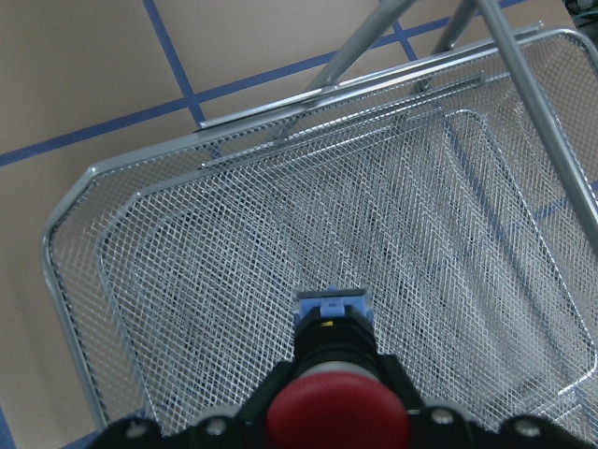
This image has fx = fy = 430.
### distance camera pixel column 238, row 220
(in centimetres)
36.3 centimetres

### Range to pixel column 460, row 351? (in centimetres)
36.6 centimetres

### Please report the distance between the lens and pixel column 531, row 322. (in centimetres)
38.0 centimetres

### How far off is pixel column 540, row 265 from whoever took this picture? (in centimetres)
38.9 centimetres

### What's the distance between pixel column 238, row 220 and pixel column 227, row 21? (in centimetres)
20.7 centimetres

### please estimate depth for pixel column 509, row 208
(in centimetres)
39.3 centimetres

